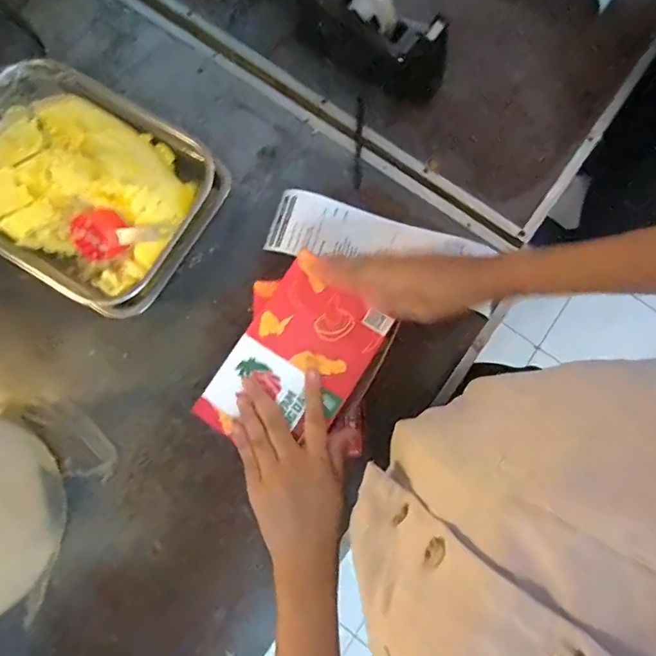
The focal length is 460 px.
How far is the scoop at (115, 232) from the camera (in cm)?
51.1
